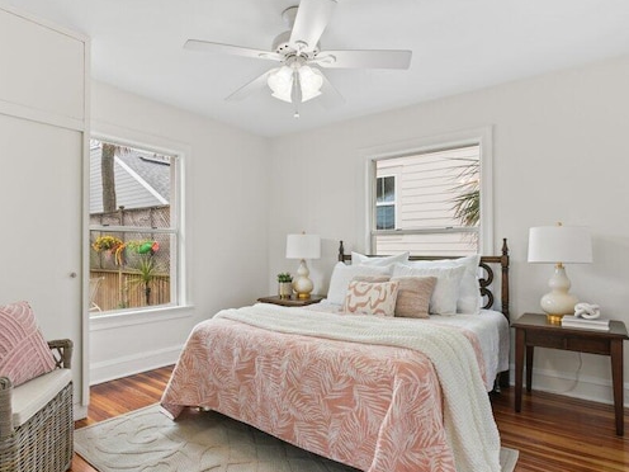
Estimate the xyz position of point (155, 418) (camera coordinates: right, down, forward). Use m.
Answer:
(-1.07, 1.22, 2.65)

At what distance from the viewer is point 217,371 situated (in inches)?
97.7

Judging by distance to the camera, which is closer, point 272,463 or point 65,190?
point 272,463

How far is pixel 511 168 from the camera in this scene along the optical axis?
11.9ft

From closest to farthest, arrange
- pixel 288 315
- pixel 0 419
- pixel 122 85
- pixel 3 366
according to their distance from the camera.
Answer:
pixel 0 419 → pixel 3 366 → pixel 288 315 → pixel 122 85

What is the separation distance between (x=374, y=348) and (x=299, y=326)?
0.58 metres

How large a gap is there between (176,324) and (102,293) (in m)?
0.80

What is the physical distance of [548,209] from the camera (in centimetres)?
347

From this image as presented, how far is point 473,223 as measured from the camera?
3.91 m

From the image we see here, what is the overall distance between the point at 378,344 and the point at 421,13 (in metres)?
1.97

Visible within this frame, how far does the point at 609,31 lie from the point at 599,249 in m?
1.50

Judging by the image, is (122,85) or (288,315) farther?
(122,85)

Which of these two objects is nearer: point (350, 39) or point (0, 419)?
point (0, 419)

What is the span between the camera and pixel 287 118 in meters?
4.46

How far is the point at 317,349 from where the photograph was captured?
2.11 m

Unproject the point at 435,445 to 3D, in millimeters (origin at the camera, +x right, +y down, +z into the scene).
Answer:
(496, 868, 1727)

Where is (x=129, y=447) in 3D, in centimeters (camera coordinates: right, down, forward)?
(-106, 121, 225)

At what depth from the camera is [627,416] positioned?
2968 mm

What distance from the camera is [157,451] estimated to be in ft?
7.29

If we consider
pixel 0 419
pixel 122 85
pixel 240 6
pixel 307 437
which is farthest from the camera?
pixel 122 85

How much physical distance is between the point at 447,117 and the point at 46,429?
3836mm

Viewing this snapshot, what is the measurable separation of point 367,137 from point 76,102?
9.11ft

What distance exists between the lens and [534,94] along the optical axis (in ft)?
11.7
